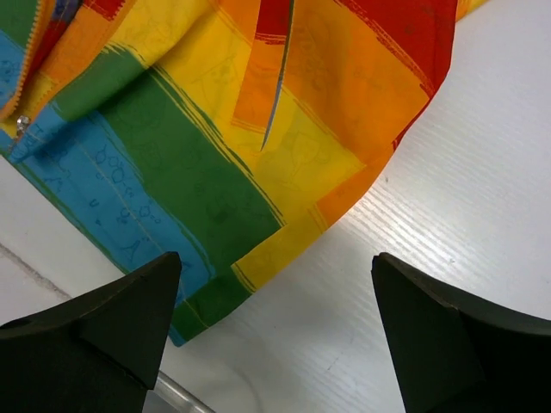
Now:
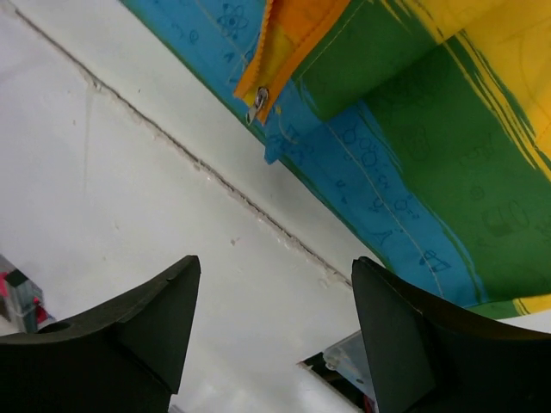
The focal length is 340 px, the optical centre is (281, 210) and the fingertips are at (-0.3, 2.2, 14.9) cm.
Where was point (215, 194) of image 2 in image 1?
out of view
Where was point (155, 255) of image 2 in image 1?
out of view
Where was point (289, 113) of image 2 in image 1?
[42, 123]
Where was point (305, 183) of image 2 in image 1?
[61, 211]
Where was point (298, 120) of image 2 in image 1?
[48, 125]
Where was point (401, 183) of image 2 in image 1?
[143, 191]
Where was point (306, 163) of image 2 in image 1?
[63, 189]
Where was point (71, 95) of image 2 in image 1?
out of view
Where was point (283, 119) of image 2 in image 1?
[36, 129]
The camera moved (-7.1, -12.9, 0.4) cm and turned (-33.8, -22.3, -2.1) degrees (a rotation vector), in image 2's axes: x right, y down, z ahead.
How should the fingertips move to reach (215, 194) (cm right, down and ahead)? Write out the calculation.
In image 1: out of view, so can't triangulate
Depth ≈ 26.3 cm
Right of the camera = (x - centre x) * depth / focal length = (215 - 281) * 26.3 / 340 = -5.1 cm
Down from the camera = (y - centre y) * depth / focal length = (194 - 210) * 26.3 / 340 = -1.2 cm
Offset = (right, down, depth) - fingertips = (-5.1, -1.2, 26.3) - (-0.3, 2.2, 14.9) = (-4.8, -3.4, 11.4) cm
Would the fingertips close on that exact spot? no
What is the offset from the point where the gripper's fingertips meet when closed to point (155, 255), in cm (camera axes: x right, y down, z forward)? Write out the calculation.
In image 1: out of view, so can't triangulate
Depth ≈ 35.6 cm
Right of the camera = (x - centre x) * depth / focal length = (155 - 281) * 35.6 / 340 = -13.2 cm
Down from the camera = (y - centre y) * depth / focal length = (255 - 210) * 35.6 / 340 = 4.7 cm
Offset = (right, down, depth) - fingertips = (-13.2, 4.7, 35.6) - (-0.3, 2.2, 14.9) = (-12.9, 2.5, 20.7) cm
Would the fingertips close on that exact spot? no
